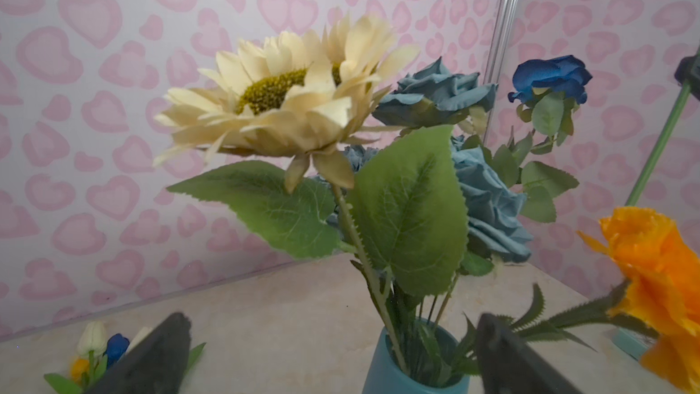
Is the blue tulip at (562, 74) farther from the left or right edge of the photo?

left

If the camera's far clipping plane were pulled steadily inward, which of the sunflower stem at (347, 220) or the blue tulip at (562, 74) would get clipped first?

the blue tulip

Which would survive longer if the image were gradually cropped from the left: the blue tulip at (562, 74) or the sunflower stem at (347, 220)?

the blue tulip

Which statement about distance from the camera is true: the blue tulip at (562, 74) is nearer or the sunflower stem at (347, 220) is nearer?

the sunflower stem is nearer

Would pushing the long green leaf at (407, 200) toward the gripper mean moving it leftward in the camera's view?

yes

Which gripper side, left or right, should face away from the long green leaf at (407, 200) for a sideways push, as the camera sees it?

left

